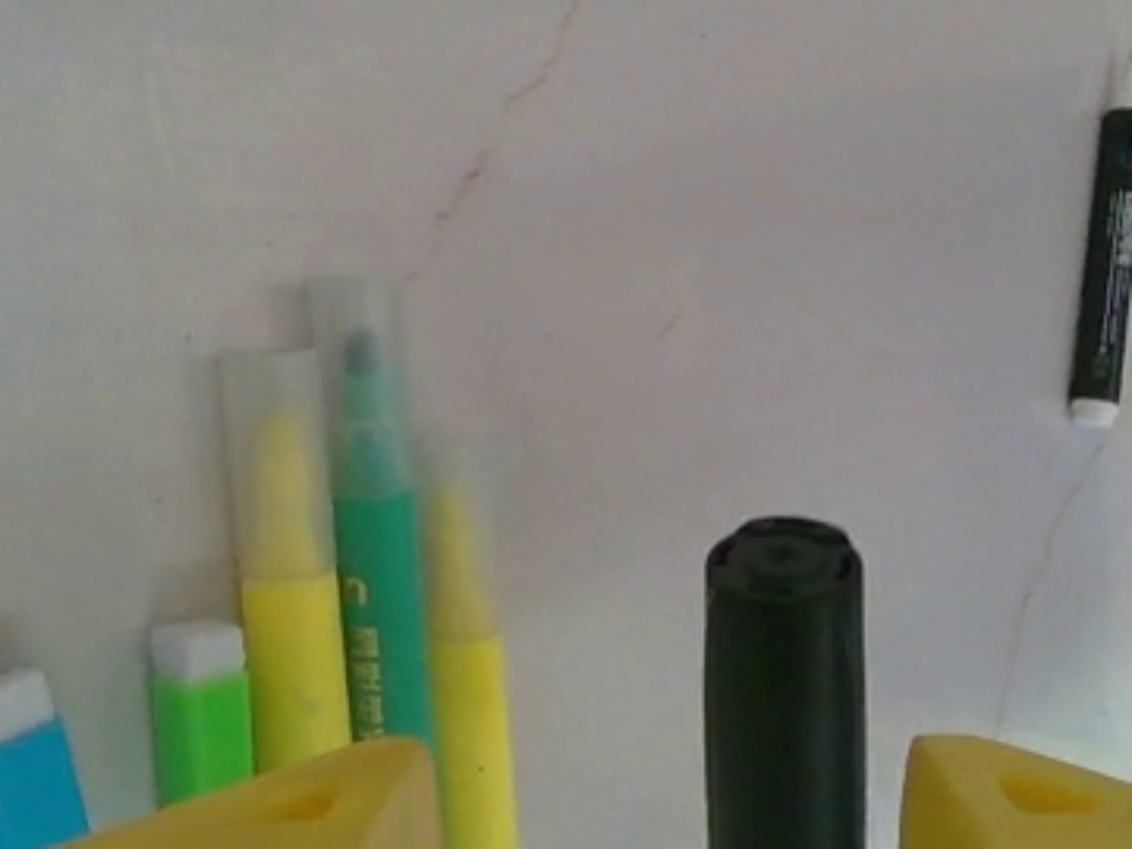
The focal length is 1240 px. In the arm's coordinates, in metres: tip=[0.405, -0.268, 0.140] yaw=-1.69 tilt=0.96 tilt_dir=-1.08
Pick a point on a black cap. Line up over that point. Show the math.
Black cap: at (781, 624)
Spot straight below the gripper: (27, 620)
Gap right in the picture ≈ 0.007 m
Gap up in the picture ≈ 0.013 m
Picture right, in the arm's axes = (cos(yaw), sin(yaw)) = (cos(-1.69), sin(-1.69)) = (-0.119, -0.993)
Picture up, in the arm's axes = (-sin(yaw), cos(yaw)) = (0.993, -0.119)
Move = gap right · picture right + gap up · picture up = 0.007 · (-0.119, -0.993) + 0.013 · (0.993, -0.119) = (0.012, -0.008) m
New position = tip + move = (0.405, -0.268) + (0.012, -0.008) = (0.417, -0.276) m
Length of the move = √(0.012² + (-0.008)²) = 0.014 m
Lined up before the move (within 0.02 m)? 0.014 < 0.02, so yes
